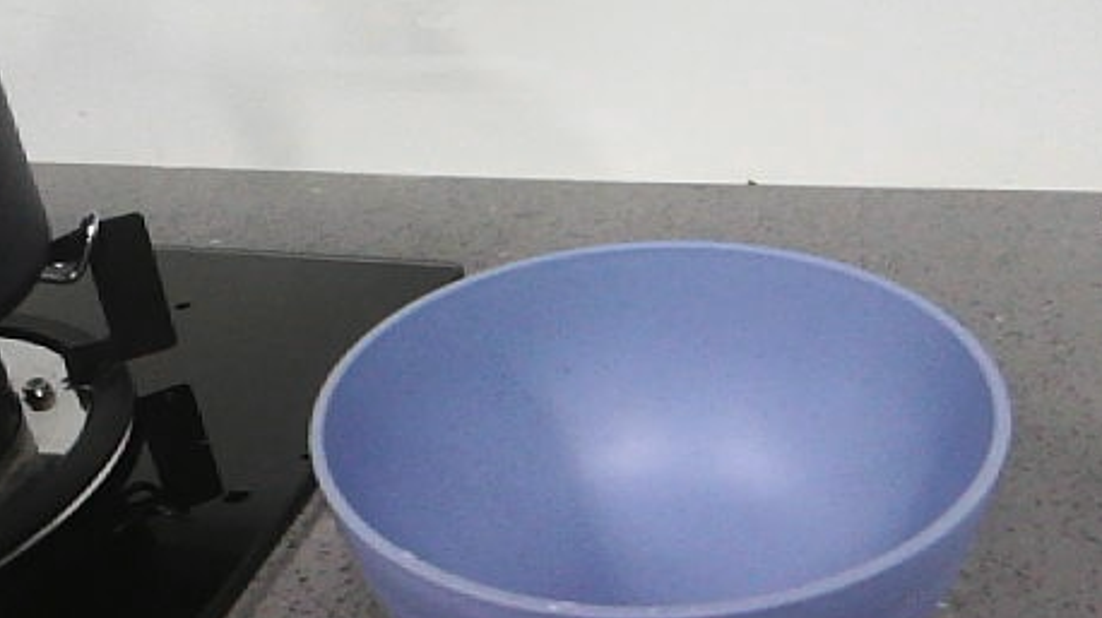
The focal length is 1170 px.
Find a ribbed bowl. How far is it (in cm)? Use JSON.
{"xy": [708, 465], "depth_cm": 32.5}
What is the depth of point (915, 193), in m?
0.506
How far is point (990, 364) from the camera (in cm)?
25.2
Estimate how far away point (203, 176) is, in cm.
58.6
